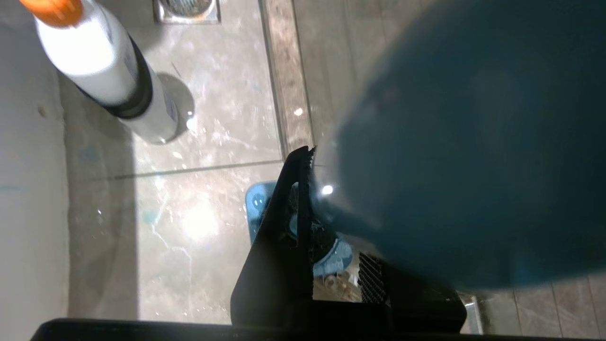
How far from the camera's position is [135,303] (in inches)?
16.97

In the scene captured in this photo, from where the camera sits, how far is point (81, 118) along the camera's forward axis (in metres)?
0.435

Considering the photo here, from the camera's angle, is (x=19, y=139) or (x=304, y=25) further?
(x=304, y=25)

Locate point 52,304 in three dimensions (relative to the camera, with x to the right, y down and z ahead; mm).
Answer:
(-332, 182, 395)

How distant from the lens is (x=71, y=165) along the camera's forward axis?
429 mm

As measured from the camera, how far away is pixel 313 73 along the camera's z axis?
458 mm

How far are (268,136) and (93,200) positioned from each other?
0.876ft

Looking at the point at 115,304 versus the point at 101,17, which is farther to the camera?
the point at 115,304

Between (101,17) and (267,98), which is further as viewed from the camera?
(267,98)

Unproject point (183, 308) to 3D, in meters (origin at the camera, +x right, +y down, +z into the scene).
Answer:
(-0.178, 0.209, 0.444)

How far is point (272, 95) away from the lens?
1.574ft

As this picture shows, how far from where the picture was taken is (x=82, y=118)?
0.436m

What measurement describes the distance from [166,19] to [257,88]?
0.172 meters

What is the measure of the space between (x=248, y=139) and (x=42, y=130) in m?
0.270

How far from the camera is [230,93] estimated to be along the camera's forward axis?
1.547 feet

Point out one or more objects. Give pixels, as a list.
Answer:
- toilet brush [464,142]

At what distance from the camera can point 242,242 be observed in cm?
46.6

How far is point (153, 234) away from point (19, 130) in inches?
8.02
